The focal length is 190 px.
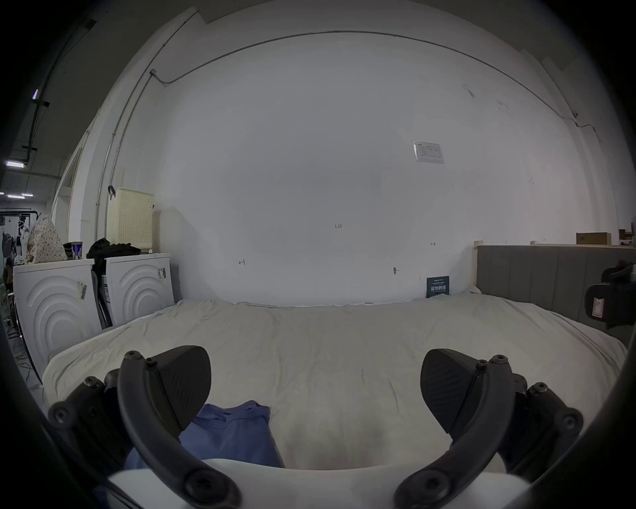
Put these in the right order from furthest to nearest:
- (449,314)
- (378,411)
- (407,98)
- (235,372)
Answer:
(407,98) > (449,314) > (235,372) > (378,411)

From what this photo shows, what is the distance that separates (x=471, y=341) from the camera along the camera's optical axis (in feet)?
1.451

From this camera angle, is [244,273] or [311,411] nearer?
[311,411]

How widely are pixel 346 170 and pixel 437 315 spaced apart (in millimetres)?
960

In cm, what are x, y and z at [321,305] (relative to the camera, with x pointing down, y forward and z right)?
(30.7, 114.5, 1.7)

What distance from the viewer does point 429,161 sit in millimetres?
1043

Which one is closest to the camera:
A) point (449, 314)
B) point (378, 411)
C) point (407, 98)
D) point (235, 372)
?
point (378, 411)

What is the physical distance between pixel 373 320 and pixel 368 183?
0.800m

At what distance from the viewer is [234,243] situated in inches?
46.99

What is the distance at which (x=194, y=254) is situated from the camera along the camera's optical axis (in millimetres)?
1238

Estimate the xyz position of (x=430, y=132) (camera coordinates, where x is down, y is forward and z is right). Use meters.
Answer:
(-0.896, 1.024, 0.812)

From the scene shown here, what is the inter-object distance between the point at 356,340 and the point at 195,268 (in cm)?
126.7

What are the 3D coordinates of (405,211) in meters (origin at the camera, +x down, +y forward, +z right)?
(-0.274, 1.080, 0.544)

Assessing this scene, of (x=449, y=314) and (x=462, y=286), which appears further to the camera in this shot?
(x=462, y=286)

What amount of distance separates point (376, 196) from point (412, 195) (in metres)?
0.244

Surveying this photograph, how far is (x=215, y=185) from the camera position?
118.9 centimetres

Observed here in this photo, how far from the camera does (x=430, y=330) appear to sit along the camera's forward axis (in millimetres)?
585

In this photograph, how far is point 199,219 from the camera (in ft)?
3.997

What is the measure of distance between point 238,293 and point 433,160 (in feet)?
5.370

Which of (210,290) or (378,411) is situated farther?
(210,290)

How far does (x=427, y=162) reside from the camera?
104.6 centimetres

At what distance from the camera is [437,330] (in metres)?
0.578

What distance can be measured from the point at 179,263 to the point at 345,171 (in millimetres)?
1429
